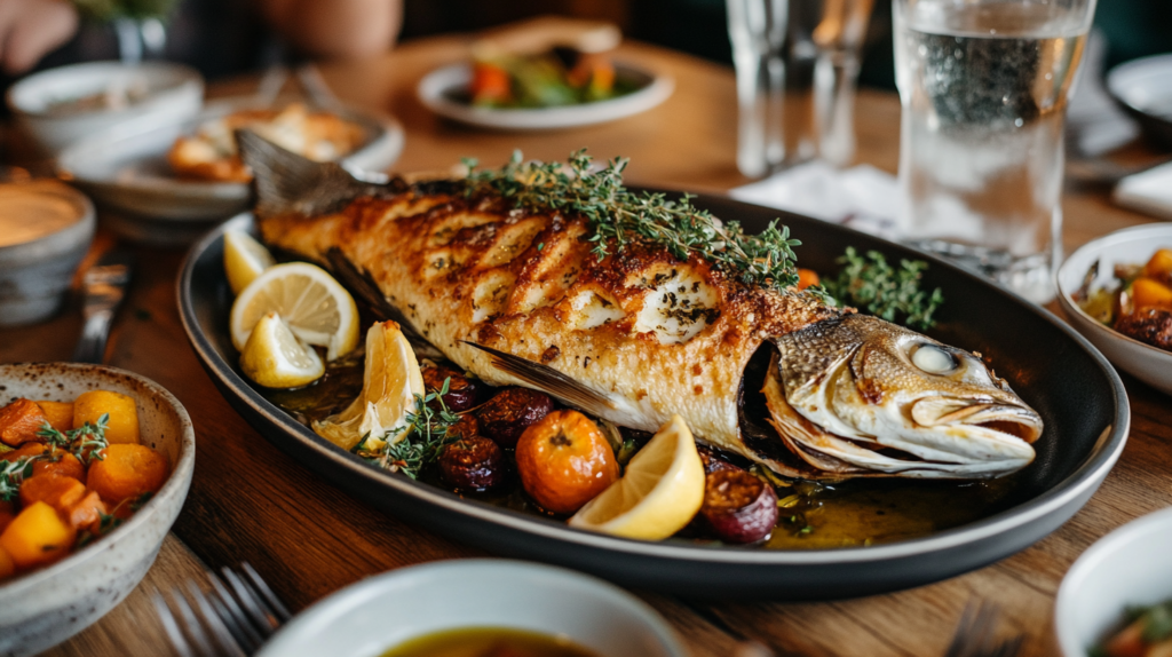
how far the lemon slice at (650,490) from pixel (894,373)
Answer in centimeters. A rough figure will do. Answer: ~12 cm
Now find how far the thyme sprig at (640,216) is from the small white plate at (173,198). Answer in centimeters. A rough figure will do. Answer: ~34 cm
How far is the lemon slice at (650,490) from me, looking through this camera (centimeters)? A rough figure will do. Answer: ~37 cm
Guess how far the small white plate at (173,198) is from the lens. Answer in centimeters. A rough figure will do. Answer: ~64 cm
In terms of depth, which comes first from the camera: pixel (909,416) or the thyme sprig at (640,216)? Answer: Pixel (909,416)
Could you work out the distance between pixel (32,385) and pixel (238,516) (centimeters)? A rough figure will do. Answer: ~11 cm
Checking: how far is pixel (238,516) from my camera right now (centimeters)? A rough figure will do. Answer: ~41 cm
